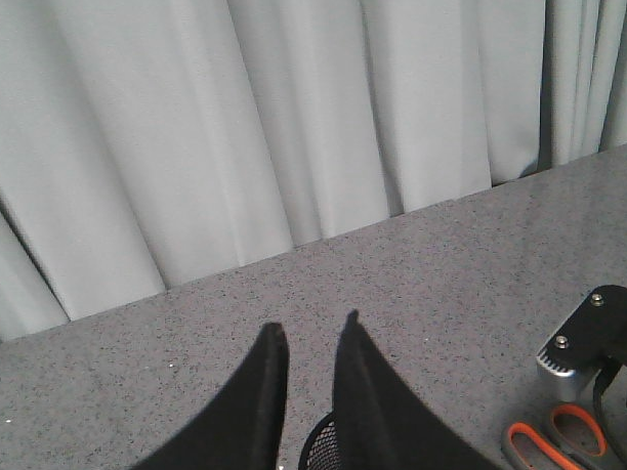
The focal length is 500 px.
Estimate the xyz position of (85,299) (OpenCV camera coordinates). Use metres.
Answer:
(-0.247, 0.070, 0.555)

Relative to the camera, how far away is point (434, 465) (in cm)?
6.6

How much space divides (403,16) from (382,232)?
249 millimetres

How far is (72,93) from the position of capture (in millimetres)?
461

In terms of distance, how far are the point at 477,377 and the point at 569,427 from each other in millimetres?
75

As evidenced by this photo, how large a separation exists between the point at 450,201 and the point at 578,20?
0.856ft

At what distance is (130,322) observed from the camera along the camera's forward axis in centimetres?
55.0

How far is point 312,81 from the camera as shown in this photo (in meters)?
0.519

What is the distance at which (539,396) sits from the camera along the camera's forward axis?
0.421m

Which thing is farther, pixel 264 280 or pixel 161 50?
pixel 264 280

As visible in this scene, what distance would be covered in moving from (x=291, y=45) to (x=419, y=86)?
158mm

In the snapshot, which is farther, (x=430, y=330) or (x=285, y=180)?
(x=285, y=180)

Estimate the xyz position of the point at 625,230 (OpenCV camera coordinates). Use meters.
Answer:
(0.353, -0.005, 0.577)

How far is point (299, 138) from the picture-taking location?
1.874 ft

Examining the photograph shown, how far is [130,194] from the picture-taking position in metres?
0.547

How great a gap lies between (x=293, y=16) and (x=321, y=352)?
326 millimetres

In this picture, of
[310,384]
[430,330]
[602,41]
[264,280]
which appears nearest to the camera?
[310,384]

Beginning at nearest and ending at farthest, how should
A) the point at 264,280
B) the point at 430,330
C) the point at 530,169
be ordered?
the point at 430,330, the point at 264,280, the point at 530,169

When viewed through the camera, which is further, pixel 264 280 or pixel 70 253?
pixel 264 280

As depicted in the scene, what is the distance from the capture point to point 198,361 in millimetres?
493

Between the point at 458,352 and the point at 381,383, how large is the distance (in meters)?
0.406

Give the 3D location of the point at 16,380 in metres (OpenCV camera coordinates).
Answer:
(-0.288, 0.141, 0.502)

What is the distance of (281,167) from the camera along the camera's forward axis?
1.920ft
